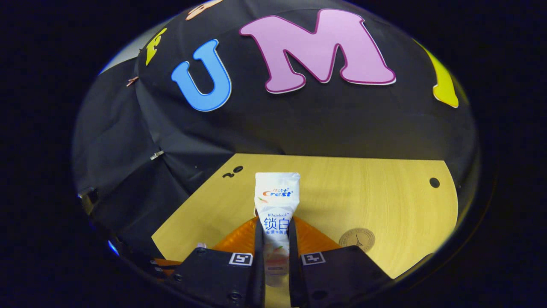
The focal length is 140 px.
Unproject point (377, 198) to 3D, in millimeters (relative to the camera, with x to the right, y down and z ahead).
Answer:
(311, 138, 307)

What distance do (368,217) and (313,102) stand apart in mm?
402

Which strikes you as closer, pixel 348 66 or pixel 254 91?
pixel 348 66

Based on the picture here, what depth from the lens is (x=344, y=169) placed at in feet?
1.514

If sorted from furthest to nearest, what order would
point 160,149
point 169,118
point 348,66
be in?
point 160,149, point 169,118, point 348,66

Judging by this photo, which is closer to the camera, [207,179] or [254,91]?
[254,91]

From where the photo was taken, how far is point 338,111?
0.355 metres

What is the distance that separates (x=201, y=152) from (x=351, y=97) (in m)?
0.839

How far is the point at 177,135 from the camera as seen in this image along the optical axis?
0.683 m

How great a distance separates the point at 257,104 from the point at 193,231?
57.5 centimetres

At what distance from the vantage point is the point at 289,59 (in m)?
0.269

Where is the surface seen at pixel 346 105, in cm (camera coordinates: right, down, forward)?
(20.8, -17.1, 32.6)

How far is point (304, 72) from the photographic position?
0.957ft

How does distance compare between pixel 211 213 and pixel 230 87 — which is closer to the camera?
pixel 230 87

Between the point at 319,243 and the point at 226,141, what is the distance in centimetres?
69.6

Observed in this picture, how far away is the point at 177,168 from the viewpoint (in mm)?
827

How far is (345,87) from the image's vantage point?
0.939 feet

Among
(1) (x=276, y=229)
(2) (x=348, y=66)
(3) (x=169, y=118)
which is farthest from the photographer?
(3) (x=169, y=118)

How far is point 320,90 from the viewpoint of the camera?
320mm

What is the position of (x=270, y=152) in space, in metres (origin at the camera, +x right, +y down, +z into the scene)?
(-0.018, -0.026, 0.664)

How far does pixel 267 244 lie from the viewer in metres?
0.100

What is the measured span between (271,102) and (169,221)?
28.68 inches

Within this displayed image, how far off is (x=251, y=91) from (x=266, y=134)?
0.208 meters
